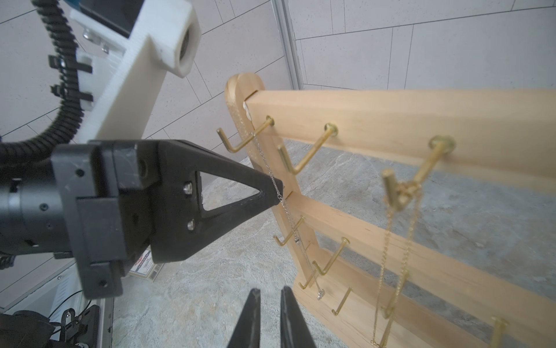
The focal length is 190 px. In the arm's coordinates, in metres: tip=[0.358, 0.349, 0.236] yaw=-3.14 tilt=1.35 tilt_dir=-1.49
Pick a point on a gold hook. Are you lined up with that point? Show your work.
Gold hook: pixel (331, 129)
Going straight down, the gripper lands: below the image
Offset right in the image ≈ 0.045 m
Offset up in the image ≈ 0.042 m
Image right, in the arm's axes = (cos(yaw), sin(yaw)) = (cos(-3.14), sin(-3.14)) = (-1.000, -0.002)
Image up, in the arm's axes = (-sin(yaw), cos(yaw)) = (0.002, -1.000)
Move = offset right × image right + offset up × image up = 0.045 × (-1.000, -0.002) + 0.042 × (0.002, -1.000) = (-0.045, -0.042) m
Goal = tip + move = (0.358, 0.349) + (-0.045, -0.042) = (0.313, 0.307) m
Length of the move = √((-0.045)² + (-0.042)²) = 0.062 m
Lined up (within 0.02 m)? 0.062 ≥ 0.02, so no
